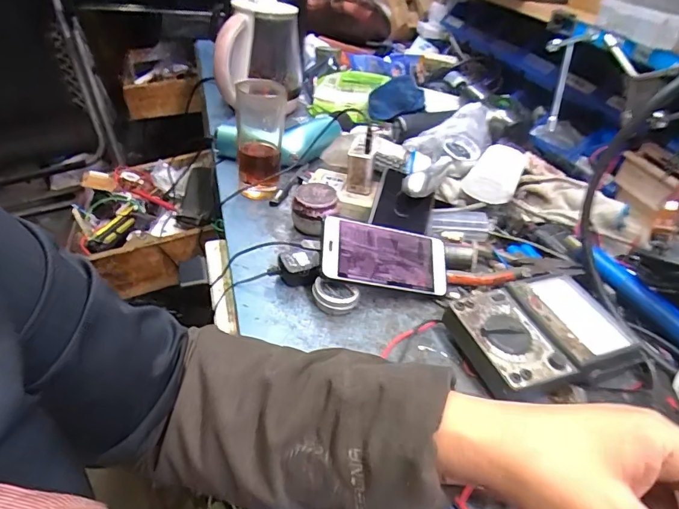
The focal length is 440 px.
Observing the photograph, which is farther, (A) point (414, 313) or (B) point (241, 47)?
(B) point (241, 47)

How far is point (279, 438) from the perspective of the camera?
10.99 inches

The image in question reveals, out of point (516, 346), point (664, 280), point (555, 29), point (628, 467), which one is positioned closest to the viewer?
point (628, 467)

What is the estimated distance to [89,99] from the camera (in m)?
1.65

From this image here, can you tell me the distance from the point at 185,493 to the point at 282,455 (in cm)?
93.7

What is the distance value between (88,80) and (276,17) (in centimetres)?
122.5

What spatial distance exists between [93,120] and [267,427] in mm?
1749

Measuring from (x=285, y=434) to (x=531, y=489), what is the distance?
14.3 centimetres

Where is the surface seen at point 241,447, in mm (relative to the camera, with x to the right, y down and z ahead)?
(-64, 126, 288)

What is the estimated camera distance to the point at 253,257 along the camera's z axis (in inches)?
21.00

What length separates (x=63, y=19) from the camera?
1.52 m

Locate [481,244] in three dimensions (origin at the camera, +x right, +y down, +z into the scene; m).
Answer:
(0.189, -0.013, 0.590)

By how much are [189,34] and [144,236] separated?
2.461 feet

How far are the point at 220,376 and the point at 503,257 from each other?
1.334 feet

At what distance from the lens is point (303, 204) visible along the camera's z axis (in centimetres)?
56.0

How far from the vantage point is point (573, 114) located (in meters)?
0.82

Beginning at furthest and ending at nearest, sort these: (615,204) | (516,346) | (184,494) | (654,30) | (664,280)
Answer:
(184,494) > (615,204) > (654,30) > (664,280) > (516,346)

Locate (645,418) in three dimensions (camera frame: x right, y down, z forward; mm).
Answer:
(163, 87, 235)

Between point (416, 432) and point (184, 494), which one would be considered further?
point (184, 494)

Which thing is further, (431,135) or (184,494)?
(184,494)

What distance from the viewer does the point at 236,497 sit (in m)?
0.29

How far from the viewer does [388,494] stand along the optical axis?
0.26 meters

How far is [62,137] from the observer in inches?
67.39
